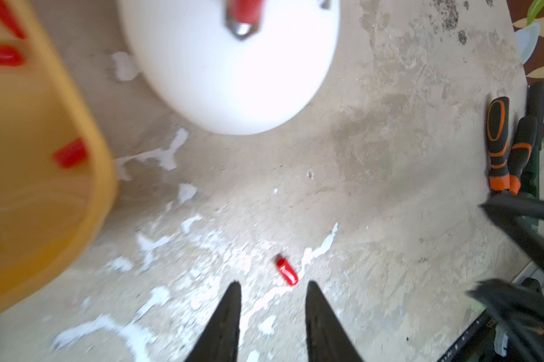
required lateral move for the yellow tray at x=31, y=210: Left.
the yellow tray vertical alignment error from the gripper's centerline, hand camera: 0.1 cm up.
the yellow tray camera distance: 14.2 cm.
